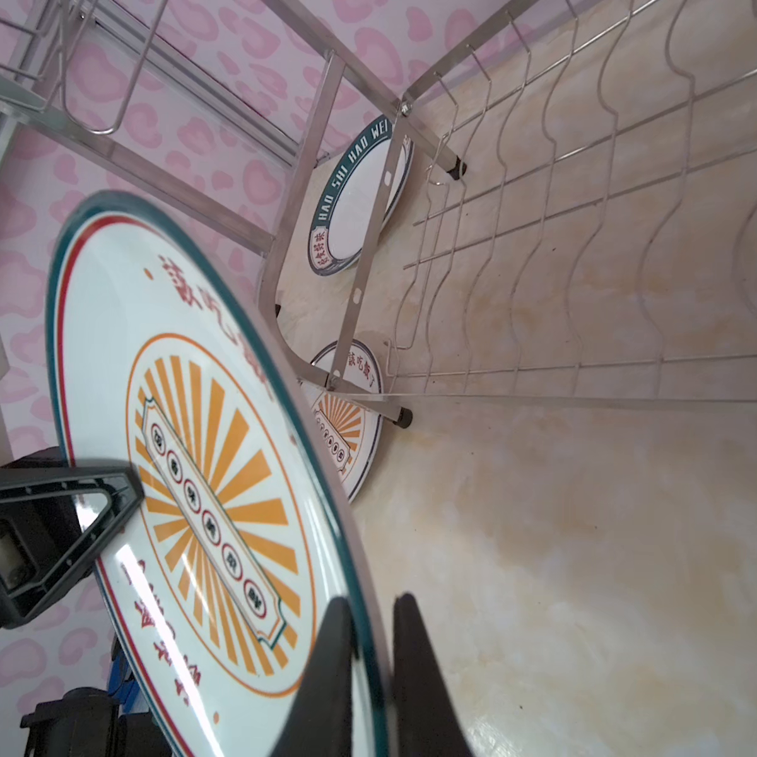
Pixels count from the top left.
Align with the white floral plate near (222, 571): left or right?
Relative to my fingers, the white floral plate near (222, 571) is on my left.
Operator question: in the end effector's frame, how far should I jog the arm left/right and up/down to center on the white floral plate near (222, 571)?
To line the gripper up with the white floral plate near (222, 571) in its own frame, it should move 1.9in to the left and 1.4in down.
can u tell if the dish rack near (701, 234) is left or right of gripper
Measured against the claw, the dish rack near (701, 234) lies right.
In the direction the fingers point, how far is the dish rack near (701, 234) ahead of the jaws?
The gripper's remaining advance to be level with the dish rack near (701, 234) is 6.6in.
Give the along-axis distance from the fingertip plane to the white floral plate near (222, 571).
Ignoring sideways offset, the white floral plate near (222, 571) is ahead of the fingertips along the gripper's axis by 1.7in.
